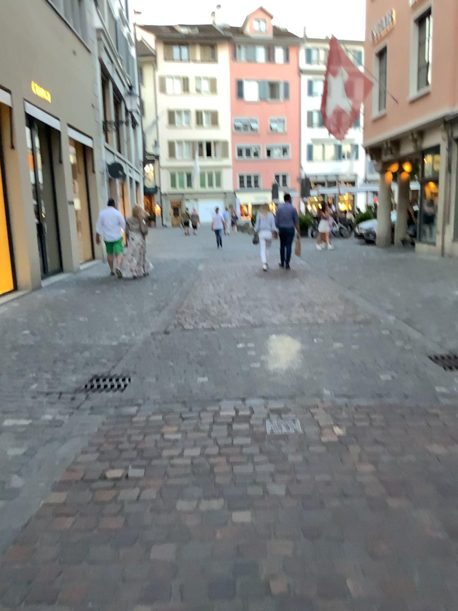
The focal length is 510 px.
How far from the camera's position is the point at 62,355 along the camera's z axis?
4.96m

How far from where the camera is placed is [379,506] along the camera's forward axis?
225cm

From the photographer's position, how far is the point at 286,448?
285cm

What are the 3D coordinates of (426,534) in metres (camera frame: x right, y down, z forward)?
(0.80, 0.95, 2.05)

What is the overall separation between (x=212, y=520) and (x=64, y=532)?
637 mm

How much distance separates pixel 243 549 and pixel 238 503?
12.9 inches

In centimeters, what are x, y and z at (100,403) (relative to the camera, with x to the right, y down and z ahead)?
(-95, 77, 375)

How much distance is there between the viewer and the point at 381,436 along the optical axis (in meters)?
2.96

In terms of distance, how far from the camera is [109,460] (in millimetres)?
2812

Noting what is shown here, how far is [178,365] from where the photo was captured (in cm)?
455

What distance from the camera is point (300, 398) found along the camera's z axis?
12.0 feet

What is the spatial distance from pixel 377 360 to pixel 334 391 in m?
0.85

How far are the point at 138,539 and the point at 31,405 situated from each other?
6.54ft

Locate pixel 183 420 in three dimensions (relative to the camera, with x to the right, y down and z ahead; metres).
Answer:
(-0.29, 0.80, 3.34)

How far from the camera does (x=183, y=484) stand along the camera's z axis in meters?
2.50

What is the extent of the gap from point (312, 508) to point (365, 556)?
14.2 inches

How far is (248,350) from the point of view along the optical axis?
15.8 feet
